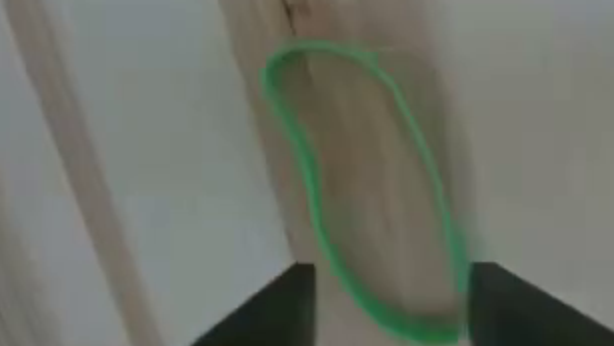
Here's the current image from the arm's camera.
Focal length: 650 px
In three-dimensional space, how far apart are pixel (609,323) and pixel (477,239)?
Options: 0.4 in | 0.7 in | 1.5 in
1.5 in

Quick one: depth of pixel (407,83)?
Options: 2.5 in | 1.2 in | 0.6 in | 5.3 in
5.3 in

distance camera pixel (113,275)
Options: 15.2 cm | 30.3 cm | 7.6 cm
15.2 cm

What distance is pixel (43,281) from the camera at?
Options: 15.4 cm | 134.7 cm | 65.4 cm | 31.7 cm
15.4 cm

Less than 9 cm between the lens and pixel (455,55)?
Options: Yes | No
No

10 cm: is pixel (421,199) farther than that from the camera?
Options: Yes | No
Yes

